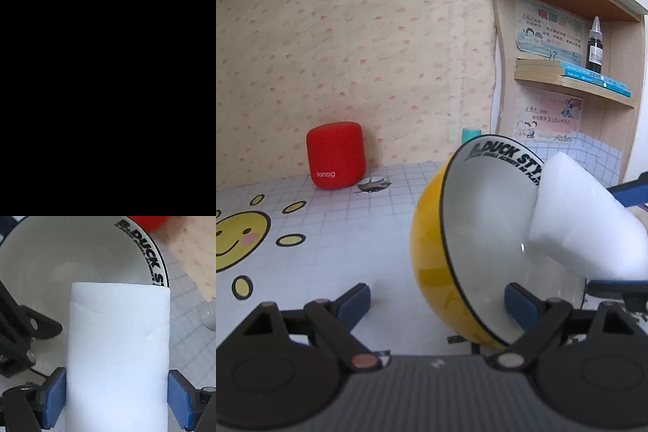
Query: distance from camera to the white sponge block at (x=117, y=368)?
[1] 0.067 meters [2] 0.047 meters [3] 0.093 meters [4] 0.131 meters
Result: 4
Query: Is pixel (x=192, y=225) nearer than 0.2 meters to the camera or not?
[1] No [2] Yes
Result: 1
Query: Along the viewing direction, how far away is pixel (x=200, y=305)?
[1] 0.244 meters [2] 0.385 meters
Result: 2
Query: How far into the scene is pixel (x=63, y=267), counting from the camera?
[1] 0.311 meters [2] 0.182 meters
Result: 2
